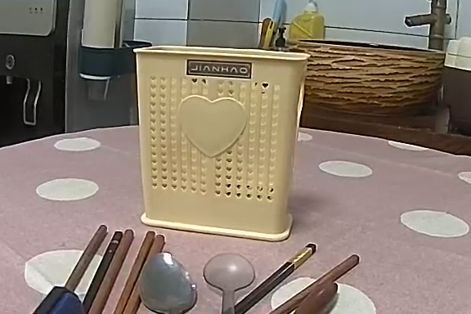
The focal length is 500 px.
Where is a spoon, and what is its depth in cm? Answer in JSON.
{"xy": [229, 271], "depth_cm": 34.0}
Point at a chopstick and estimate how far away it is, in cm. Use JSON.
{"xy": [297, 260], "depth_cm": 37.8}
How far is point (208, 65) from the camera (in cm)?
39.0
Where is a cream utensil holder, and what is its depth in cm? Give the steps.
Pixel: (220, 113)
Endpoints: (140, 136), (295, 147)
Span in the image = √((295 - 140)² + (147 - 136)²) = 155 px
Physical span ≈ 13.1 cm
Distance = focal length × physical span / span in the image = 500 × 13.1 / 155 = 42.3 cm
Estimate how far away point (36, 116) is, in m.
1.039
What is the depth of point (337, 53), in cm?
100.8
